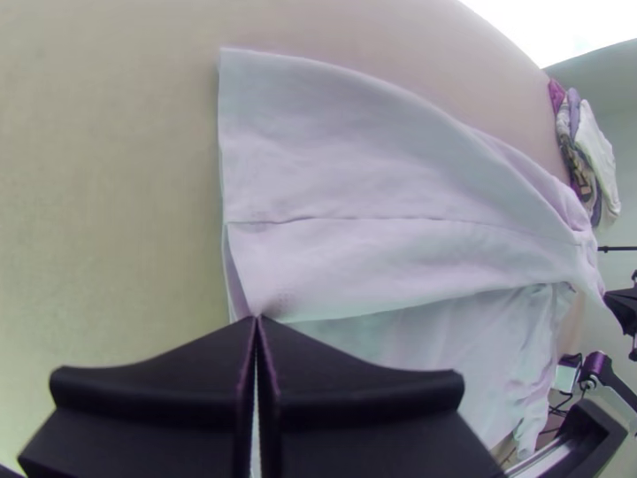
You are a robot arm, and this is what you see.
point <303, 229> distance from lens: 164mm
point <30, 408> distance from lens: 95mm
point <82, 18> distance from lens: 114mm
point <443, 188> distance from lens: 220mm
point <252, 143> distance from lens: 160mm
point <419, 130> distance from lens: 210mm
